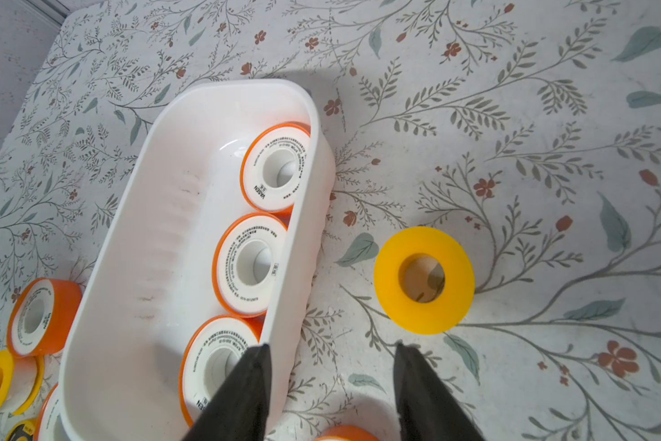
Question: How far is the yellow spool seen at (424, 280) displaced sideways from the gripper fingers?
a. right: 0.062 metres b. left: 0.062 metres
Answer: a. right: 0.062 metres

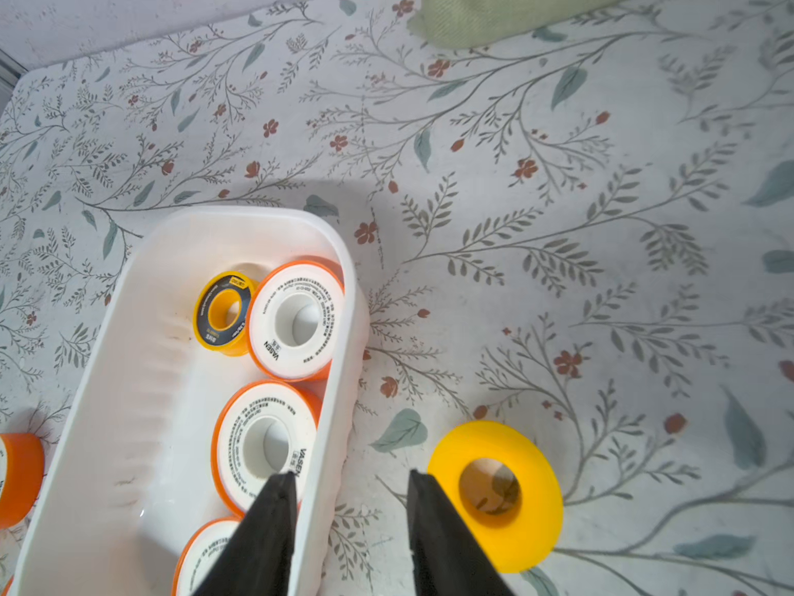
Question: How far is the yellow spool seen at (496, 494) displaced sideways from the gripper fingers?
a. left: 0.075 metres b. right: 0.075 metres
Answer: b. right: 0.075 metres

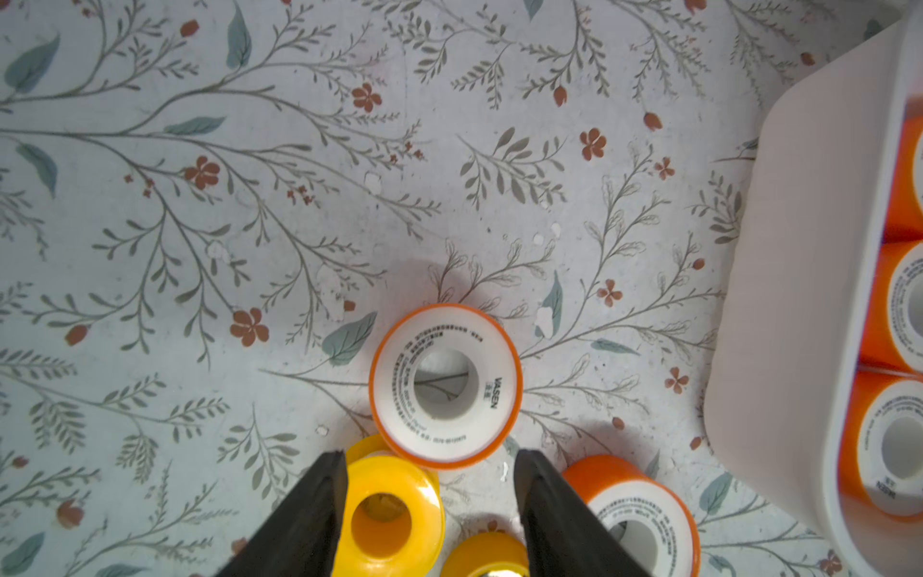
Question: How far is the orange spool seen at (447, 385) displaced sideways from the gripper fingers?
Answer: right: 0.004 metres

